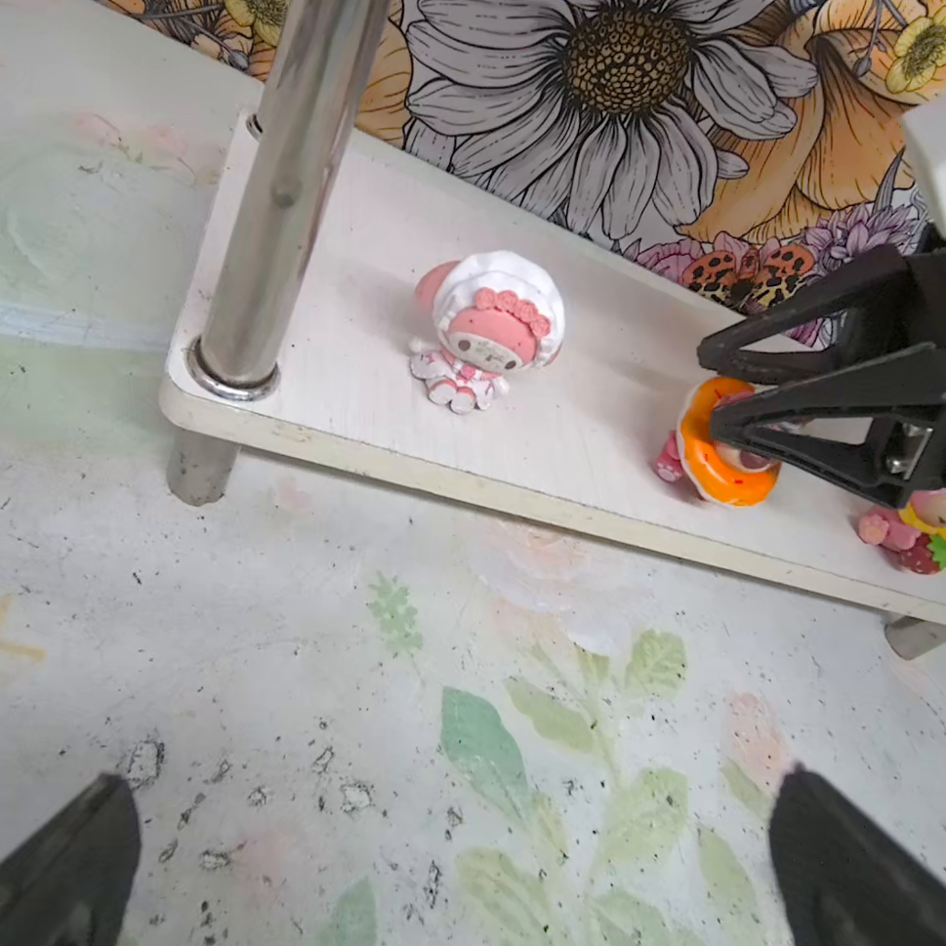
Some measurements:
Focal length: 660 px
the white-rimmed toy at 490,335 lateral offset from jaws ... Right 1.3 cm.
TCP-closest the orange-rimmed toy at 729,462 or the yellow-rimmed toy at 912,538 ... The orange-rimmed toy.
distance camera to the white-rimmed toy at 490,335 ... 23.7 cm.
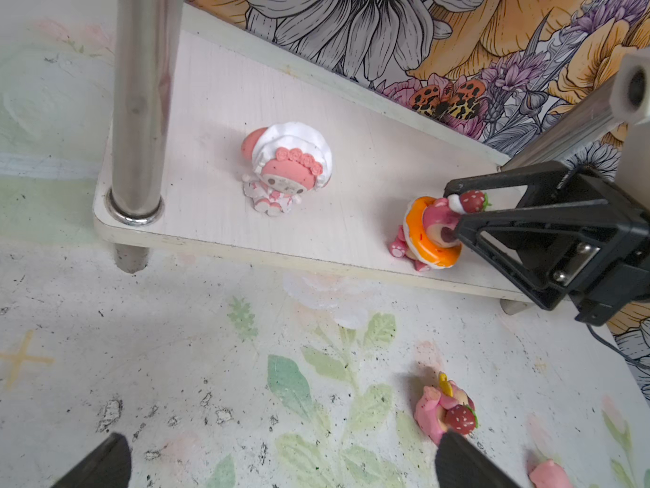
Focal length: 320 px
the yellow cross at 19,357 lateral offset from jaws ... Left 15.3 cm.
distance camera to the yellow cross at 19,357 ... 18.5 cm.
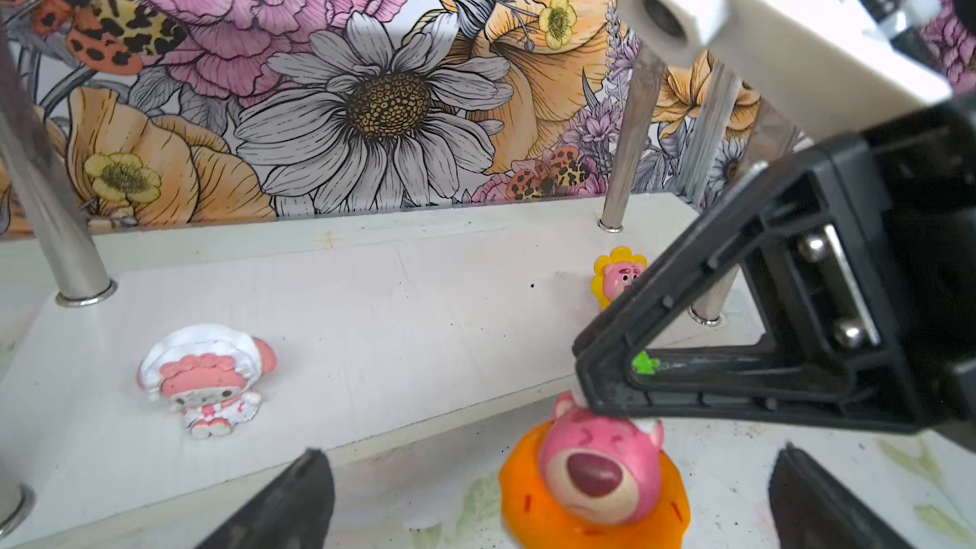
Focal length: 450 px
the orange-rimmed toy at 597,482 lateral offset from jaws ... Right 1.2 cm.
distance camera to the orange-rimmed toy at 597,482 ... 12.1 cm.
